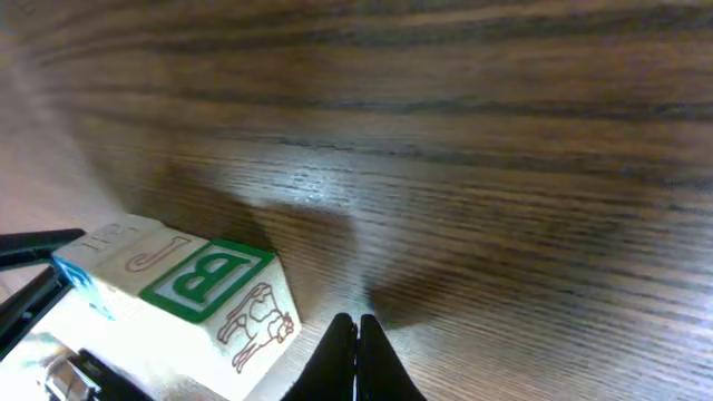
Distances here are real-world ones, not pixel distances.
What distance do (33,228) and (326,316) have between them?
292 mm

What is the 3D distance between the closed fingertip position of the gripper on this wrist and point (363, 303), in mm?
8

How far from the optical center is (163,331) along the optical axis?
0.100 meters

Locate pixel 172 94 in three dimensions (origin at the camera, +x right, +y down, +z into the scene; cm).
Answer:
(-4.9, -2.8, 9.7)

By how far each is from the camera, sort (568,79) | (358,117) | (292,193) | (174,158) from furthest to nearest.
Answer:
(174,158) → (292,193) → (358,117) → (568,79)

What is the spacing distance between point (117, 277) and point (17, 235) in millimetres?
66

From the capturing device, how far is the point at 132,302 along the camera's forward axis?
102 millimetres

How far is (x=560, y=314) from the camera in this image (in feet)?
0.218

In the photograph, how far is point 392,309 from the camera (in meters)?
0.091

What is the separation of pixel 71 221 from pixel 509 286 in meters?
0.241

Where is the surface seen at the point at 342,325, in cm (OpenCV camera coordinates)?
(-0.2, 2.9, 8.3)

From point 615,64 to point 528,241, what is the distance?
0.099 ft

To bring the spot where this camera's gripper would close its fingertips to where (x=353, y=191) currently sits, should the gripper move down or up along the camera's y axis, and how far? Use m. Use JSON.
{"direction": "up", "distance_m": 0.037}

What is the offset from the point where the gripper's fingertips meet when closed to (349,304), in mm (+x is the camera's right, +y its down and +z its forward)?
(-1, -5, 6)

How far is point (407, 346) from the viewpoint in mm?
96

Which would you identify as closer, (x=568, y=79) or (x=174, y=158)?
(x=568, y=79)

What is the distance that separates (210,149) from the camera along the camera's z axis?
0.100 metres

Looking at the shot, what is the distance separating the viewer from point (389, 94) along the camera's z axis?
63 millimetres

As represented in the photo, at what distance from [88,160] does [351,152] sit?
0.448 ft

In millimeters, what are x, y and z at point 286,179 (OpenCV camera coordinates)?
(-16, -5, 89)

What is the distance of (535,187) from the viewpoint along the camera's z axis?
0.189 feet

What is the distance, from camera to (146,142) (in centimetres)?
11.7

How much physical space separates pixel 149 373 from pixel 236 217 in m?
0.290

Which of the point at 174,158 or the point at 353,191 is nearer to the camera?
the point at 353,191

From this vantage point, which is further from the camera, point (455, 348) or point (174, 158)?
point (174, 158)

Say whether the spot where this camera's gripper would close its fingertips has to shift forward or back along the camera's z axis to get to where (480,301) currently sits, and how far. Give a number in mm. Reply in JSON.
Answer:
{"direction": "back", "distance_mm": 20}

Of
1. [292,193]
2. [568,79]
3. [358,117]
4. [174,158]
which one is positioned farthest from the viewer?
[174,158]
